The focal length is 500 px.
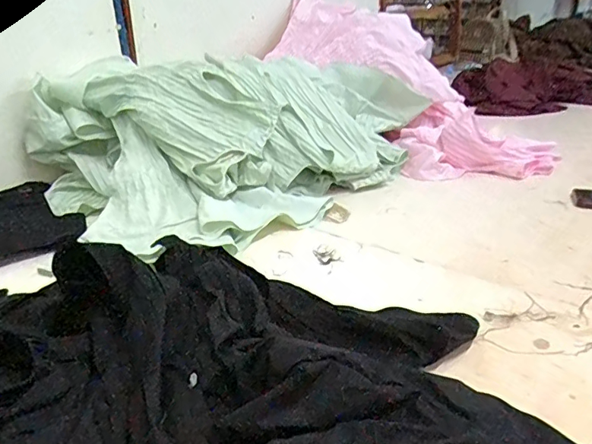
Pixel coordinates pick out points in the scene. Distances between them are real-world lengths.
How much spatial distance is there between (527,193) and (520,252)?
283 millimetres

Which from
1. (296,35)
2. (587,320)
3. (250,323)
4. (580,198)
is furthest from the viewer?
(296,35)

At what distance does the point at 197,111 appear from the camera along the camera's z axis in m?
1.005

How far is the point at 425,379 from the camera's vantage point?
1.617 ft

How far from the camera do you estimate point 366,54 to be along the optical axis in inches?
53.85

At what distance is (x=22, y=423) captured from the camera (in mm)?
430

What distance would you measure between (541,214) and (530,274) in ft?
0.808

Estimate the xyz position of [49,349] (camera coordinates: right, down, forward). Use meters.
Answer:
(-0.251, 0.129, 0.511)

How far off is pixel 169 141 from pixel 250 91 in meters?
0.221

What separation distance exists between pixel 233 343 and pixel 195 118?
602mm

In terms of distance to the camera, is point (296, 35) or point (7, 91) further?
point (296, 35)

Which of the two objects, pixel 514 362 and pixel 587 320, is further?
pixel 587 320

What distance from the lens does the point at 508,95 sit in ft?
5.789

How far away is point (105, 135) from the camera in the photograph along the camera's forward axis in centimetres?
109.3

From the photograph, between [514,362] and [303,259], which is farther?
[303,259]

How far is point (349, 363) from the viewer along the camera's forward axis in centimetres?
48.0

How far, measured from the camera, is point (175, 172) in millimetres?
976

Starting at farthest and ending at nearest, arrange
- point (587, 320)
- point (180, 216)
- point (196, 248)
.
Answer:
point (180, 216) → point (196, 248) → point (587, 320)

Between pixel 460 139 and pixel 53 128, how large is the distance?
0.895m

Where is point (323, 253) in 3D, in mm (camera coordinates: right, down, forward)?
(44, 51, 814)

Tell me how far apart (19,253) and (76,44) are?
55.5cm

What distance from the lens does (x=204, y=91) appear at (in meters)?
1.023

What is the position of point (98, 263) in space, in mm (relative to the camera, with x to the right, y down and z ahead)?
(-232, 49, 591)
